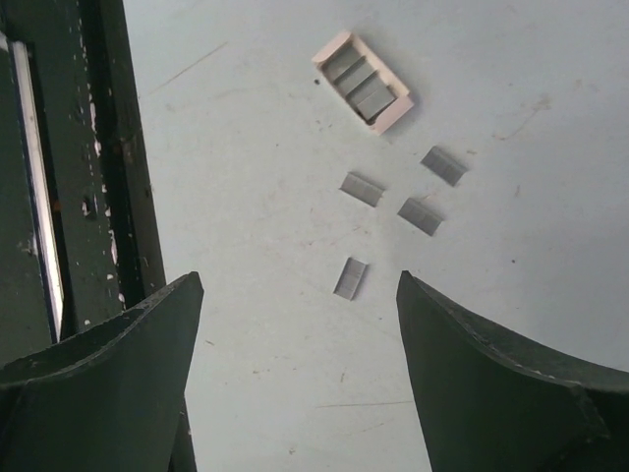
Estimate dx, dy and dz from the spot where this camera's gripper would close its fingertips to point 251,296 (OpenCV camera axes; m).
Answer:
(-0.038, 0.025, 0.142)

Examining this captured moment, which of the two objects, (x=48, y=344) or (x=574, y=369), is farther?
(x=48, y=344)

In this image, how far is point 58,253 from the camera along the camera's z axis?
30.9cm

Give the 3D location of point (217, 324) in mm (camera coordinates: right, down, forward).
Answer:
(-68, 61, 295)

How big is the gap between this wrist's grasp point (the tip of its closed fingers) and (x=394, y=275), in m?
0.142

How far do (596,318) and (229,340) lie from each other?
235mm

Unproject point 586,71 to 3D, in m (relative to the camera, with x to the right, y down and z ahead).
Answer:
(0.167, -0.101, 0.262)

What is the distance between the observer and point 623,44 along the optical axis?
259mm

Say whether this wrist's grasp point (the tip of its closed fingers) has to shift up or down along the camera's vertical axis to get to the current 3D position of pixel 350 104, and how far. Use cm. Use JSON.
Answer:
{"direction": "up", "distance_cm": 10.2}

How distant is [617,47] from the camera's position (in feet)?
0.853

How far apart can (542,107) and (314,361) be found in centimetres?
21.7

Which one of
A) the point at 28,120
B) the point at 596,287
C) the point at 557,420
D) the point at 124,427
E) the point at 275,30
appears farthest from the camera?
the point at 28,120

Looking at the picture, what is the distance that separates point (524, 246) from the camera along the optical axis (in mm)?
268

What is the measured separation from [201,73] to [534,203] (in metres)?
0.237

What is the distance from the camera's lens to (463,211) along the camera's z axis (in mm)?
272

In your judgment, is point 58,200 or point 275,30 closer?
point 275,30

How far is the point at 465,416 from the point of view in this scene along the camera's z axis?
89mm

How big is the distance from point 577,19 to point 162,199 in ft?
0.962

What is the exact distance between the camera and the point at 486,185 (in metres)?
0.270

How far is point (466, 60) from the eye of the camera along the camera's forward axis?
0.272 meters

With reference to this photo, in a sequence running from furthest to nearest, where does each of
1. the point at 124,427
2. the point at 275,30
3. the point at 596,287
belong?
the point at 275,30 > the point at 596,287 > the point at 124,427

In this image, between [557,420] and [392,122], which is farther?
[392,122]

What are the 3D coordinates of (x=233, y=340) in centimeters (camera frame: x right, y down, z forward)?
(-5.7, 7.3, 29.3)

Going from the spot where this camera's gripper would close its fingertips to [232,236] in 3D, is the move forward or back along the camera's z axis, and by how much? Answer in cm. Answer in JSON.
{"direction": "forward", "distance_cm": 14.4}

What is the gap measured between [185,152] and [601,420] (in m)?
0.289

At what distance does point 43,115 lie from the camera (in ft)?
1.021
